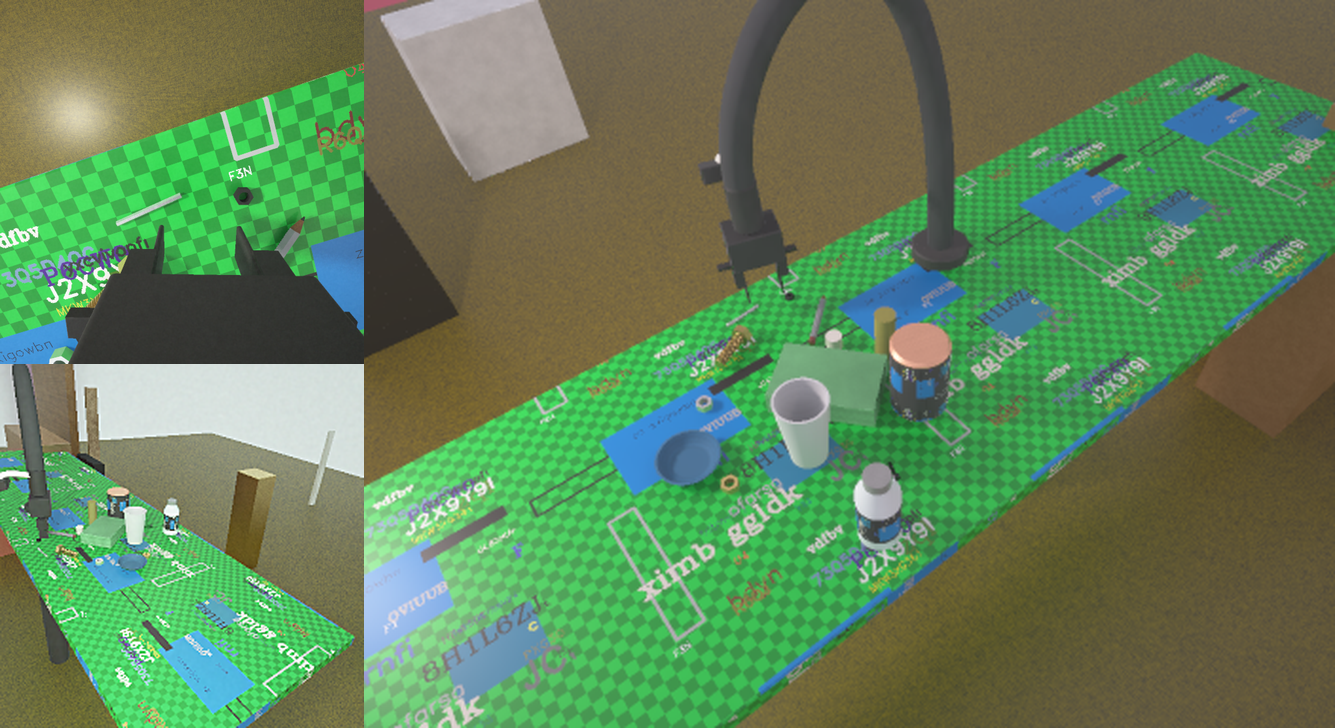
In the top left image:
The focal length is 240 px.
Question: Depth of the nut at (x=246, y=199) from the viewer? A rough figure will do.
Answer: 19 cm

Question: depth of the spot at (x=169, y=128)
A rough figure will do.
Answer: 91 cm

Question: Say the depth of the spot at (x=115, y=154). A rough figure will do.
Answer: 19 cm

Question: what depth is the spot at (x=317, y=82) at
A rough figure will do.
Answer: 18 cm

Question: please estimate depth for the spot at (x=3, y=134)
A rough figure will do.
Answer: 91 cm

